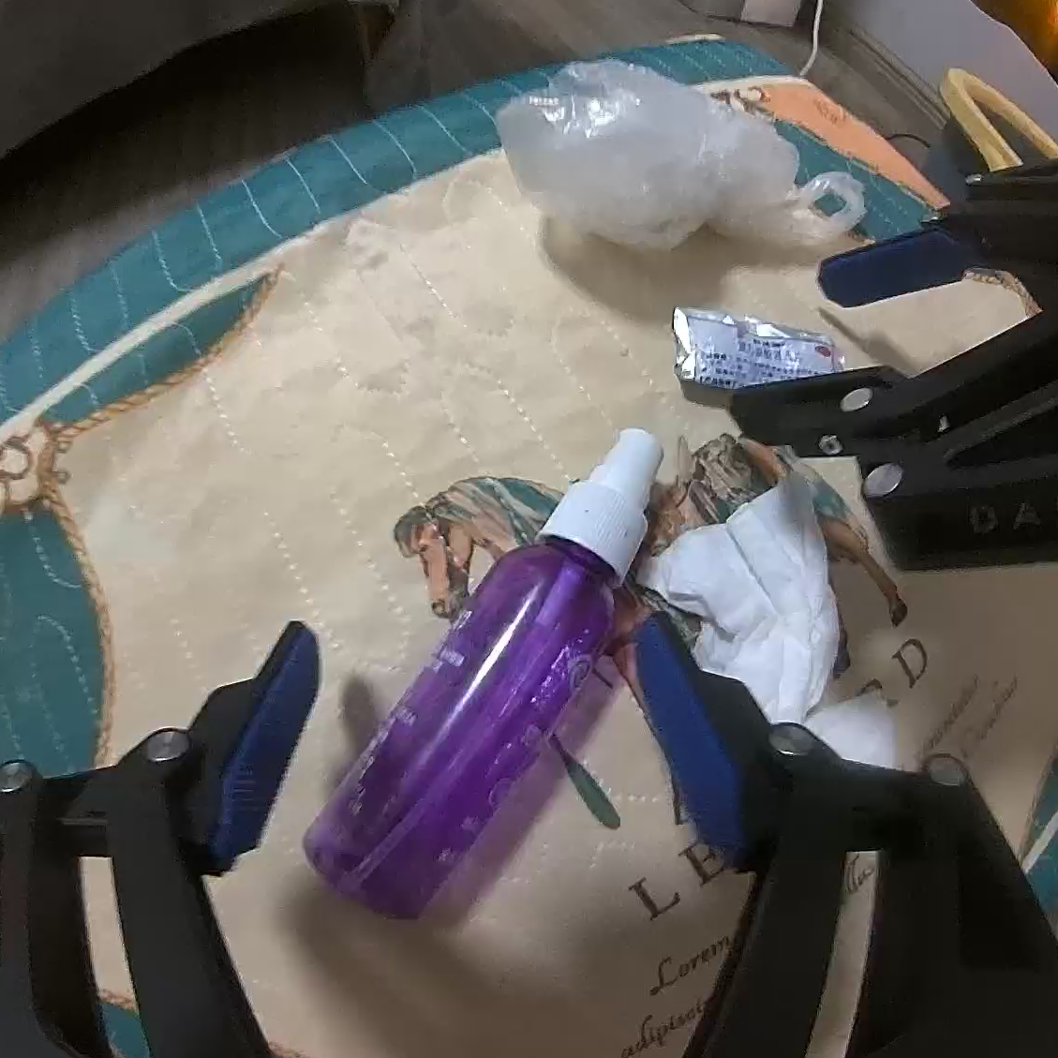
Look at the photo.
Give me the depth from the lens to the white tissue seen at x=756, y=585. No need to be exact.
134 mm
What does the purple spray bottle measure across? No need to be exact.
29 mm
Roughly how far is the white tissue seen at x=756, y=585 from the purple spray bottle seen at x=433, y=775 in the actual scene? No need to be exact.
91 mm
